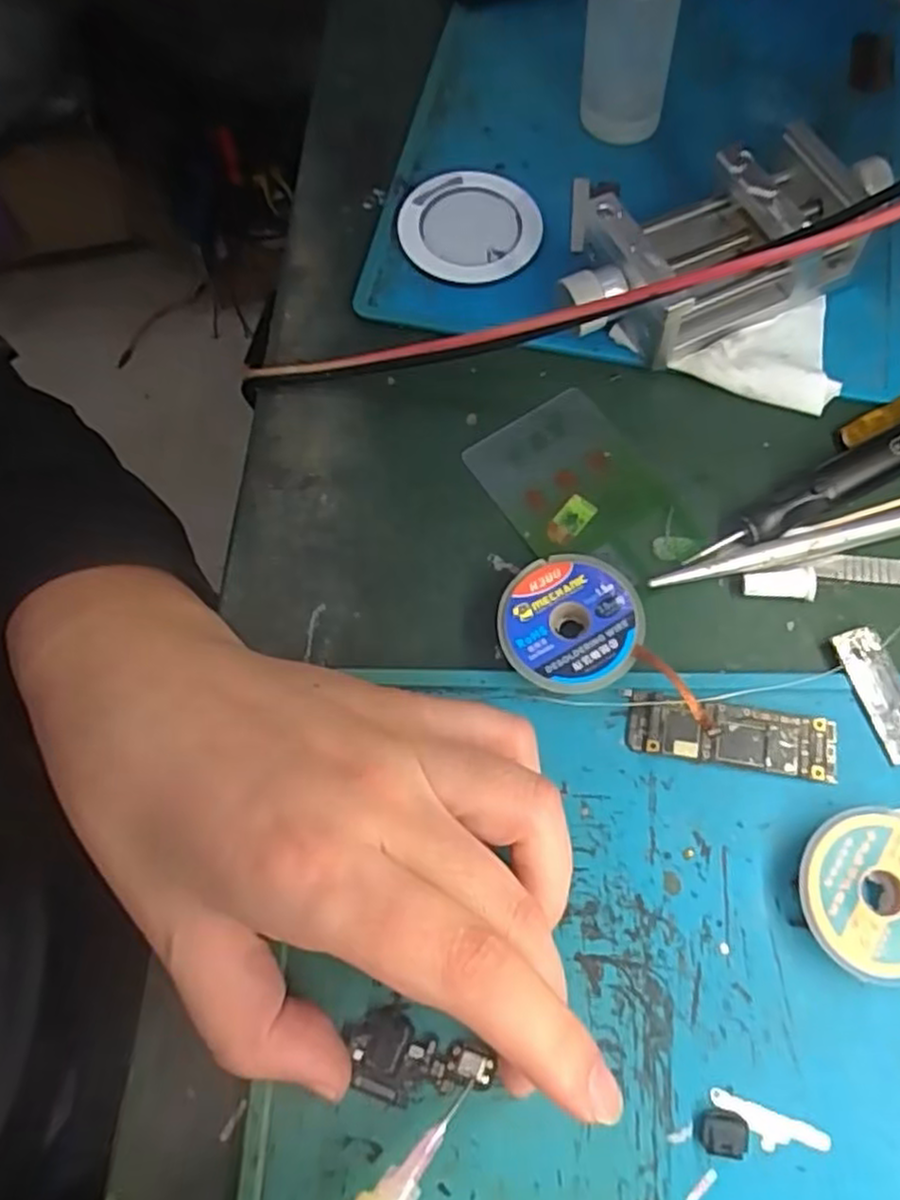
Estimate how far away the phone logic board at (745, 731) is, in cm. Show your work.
Edges: (626, 720), (836, 752)
Physical size: about 6.6 cm
Size in pixels = sqrt((836 - 626)^2 + (752 - 720)^2) = 212 px
Focal length: about 730 px
Distance from the camera = focal length * physical size / size in pixels = 730 * 6.6 / 212 = 22.7 cm
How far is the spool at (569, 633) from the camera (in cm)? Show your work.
Edges: (496, 624), (644, 624)
Physical size: about 4.8 cm
Size in pixels = 644 - 496 = 148 px
Distance from the camera = focal length * physical size / size in pixels = 730 * 4.8 / 148 = 23.7 cm
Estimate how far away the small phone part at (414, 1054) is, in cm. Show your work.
Edges: (350, 1054), (493, 1054)
Physical size: about 3.8 cm
Size in pixels = 493 - 350 = 143 px
Distance from the camera = focal length * physical size / size in pixels = 730 * 3.8 / 143 = 19.4 cm
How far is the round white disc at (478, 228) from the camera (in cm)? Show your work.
Edges: (394, 228), (544, 228)
Physical size: about 6.0 cm
Size in pixels = 544 - 394 = 150 px
Distance from the camera = focal length * physical size / size in pixels = 730 * 6.0 / 150 = 29.2 cm
